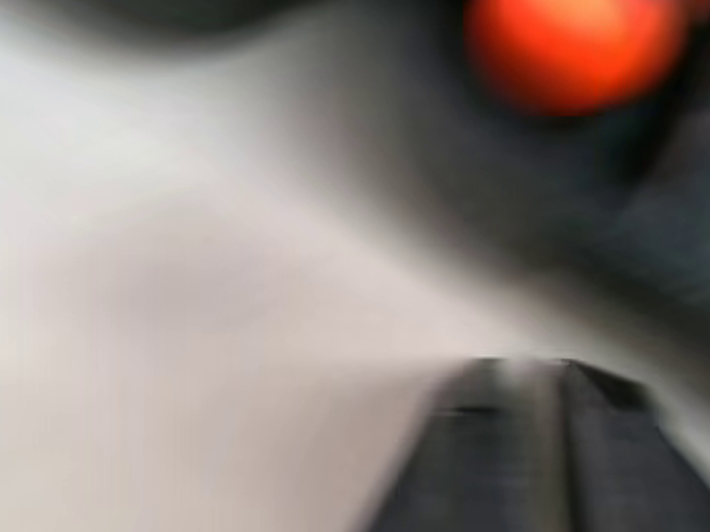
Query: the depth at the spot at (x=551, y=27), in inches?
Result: About 3.8 in.
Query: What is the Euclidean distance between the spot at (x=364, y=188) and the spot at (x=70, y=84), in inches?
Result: My estimate is 1.8 in.
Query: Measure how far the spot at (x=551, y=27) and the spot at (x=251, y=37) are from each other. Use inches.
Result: Approximately 1.9 in.
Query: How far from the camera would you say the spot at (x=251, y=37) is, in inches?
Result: Its depth is about 5.0 in.
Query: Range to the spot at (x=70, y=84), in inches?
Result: Maybe 4.9 in.
